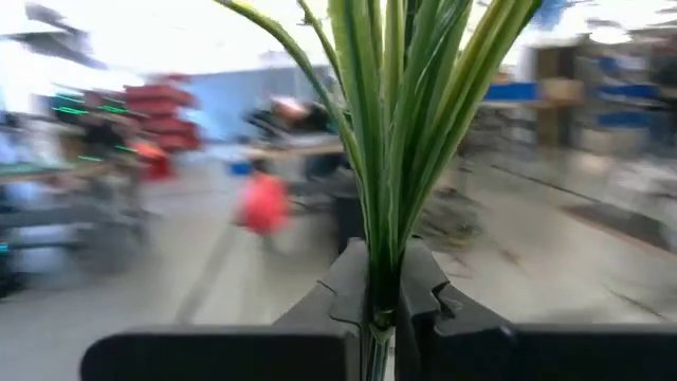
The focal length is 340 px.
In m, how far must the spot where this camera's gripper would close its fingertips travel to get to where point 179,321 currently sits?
2.303

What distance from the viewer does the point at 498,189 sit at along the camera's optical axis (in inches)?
158.27

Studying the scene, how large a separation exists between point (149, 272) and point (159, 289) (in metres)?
0.343

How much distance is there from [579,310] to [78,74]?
17.211 ft

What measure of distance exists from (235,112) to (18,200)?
8.941 feet

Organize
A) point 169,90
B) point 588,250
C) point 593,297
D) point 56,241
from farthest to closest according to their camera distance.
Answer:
point 169,90
point 56,241
point 588,250
point 593,297

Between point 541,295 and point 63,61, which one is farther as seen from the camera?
point 63,61

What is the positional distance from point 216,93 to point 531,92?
157.00 inches

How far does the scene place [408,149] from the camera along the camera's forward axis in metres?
0.092

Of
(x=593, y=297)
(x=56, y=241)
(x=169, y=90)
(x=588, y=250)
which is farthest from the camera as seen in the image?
(x=169, y=90)

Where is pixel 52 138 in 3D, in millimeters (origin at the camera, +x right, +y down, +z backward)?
(-2357, -452, -2761)

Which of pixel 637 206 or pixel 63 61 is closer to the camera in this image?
pixel 637 206

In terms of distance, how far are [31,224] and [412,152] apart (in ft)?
11.290

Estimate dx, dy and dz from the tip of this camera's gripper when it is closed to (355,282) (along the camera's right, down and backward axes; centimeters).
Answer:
(-0.7, 0.0, 3.4)

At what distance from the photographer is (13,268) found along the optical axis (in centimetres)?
259.7

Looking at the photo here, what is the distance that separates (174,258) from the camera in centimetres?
288.5

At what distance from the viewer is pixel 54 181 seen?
2.456m

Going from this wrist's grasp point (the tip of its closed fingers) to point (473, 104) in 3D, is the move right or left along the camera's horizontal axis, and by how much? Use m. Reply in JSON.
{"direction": "right", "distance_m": 0.025}

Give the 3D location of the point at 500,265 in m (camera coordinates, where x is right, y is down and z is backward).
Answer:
(1.123, 0.503, -2.404)

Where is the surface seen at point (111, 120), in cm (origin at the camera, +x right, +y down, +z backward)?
(-208.3, -66.6, -307.5)

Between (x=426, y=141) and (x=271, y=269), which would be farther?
(x=271, y=269)

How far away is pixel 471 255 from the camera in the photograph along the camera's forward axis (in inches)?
101.42

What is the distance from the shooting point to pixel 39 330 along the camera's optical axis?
6.744 ft

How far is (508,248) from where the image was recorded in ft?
8.656

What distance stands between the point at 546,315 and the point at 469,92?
7.142ft

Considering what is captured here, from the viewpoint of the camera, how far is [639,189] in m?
3.602

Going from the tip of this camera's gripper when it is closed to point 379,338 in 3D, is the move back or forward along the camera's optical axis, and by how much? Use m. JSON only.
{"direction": "back", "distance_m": 0.020}
